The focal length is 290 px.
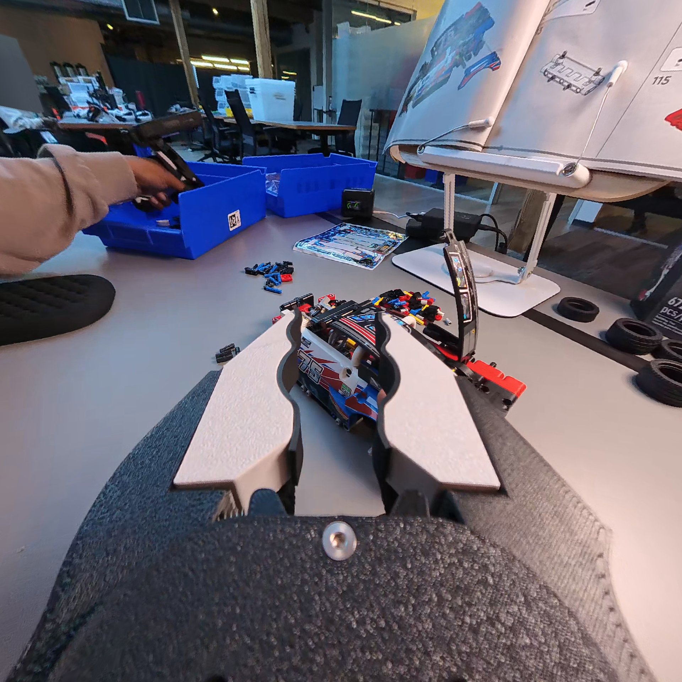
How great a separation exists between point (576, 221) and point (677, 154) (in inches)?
149.50

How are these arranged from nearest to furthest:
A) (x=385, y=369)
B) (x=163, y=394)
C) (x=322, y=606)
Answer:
(x=322, y=606) < (x=385, y=369) < (x=163, y=394)

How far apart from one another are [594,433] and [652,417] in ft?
0.22

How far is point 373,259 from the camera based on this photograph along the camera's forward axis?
49.8cm

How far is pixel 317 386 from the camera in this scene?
25.5 centimetres

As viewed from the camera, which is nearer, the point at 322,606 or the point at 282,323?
the point at 322,606

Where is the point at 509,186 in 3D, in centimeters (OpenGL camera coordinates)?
(240.7, 220.4, -408.7)

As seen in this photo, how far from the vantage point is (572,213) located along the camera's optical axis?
3062 mm

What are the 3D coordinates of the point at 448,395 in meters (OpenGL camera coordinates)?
(0.032, -0.016, -0.085)

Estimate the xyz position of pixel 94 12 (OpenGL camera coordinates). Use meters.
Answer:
(-4.044, 5.389, -4.690)

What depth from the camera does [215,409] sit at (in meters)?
0.08

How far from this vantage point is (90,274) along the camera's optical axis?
394mm

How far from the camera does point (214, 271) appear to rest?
0.45 m

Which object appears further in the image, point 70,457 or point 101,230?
point 101,230

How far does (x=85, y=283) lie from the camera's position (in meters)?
0.37

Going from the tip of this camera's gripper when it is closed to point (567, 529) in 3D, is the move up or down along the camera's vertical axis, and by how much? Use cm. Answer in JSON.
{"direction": "down", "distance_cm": 5.1}

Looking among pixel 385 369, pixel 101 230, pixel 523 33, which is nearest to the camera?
pixel 385 369

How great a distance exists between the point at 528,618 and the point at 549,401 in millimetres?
275

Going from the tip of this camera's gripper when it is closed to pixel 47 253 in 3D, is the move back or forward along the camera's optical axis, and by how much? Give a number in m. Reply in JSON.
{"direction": "forward", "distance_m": 0.240}

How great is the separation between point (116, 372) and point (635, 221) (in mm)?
4277

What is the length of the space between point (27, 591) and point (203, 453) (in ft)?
0.61

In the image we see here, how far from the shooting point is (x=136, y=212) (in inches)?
22.27

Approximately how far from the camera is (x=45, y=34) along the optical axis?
4613 millimetres

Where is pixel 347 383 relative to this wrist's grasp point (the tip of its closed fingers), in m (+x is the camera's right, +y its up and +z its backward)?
(0.005, -0.047, -0.068)

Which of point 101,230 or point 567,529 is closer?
point 567,529

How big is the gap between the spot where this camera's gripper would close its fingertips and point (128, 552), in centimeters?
12.0

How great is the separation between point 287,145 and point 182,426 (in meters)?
4.12
